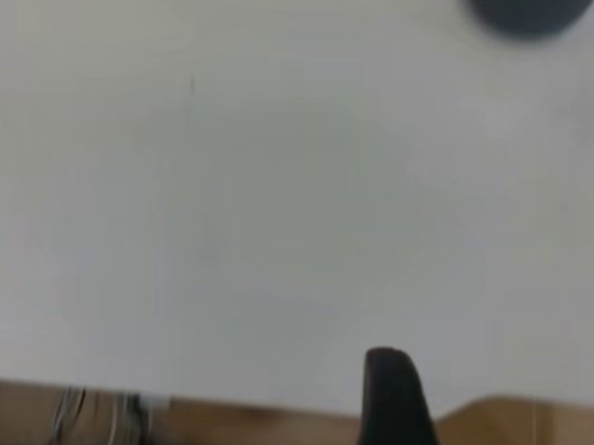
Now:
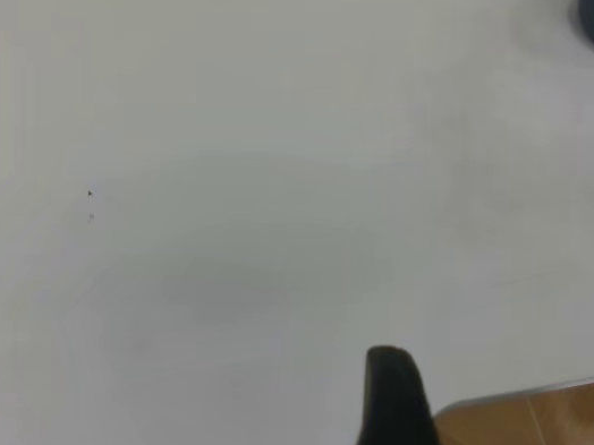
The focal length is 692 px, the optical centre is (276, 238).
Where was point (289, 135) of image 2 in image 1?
[415, 72]
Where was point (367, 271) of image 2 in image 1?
[453, 241]
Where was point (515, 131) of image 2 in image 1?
out of view
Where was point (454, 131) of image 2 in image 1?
[589, 117]
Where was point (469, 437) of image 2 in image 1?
hidden
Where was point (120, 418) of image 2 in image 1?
[177, 317]
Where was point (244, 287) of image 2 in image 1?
[325, 222]
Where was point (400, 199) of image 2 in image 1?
[510, 176]
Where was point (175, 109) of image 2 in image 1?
[303, 8]
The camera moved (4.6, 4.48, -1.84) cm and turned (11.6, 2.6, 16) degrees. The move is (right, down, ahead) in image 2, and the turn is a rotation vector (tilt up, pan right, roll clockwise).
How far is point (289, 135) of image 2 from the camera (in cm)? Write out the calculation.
In image 1: (415, 72)
Lens distortion: small
Corrected for the turn = (415, 72) rotated by (-11.6, -2.6, -16) degrees = (349, 188)
Disparity in x = 349 - 289 = 60 px
Pixels from centre = 349 - 276 = 73 px
Depth = (focal length * move right - pixels from centre * move ahead) / disparity = (692 * 4.6 - 73 * (-1.84)) / 60 = (3183.2 - (-134.32)) / 60 = 3317.52 / 60 = 55.3 cm
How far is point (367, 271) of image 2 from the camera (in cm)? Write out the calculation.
In image 1: (453, 241)
Lens distortion: small
Corrected for the turn = (453, 241) rotated by (-11.6, -2.6, -16) degrees = (436, 335)
Disparity in x = 436 - 367 = 69 px
Pixels from centre = 436 - 276 = 160 px
Depth = (focal length * move right - pixels from centre * move ahead) / disparity = (692 * 4.6 - 160 * (-1.84)) / 69 = (3183.2 - (-294.4)) / 69 = 3477.6 / 69 = 50.4 cm
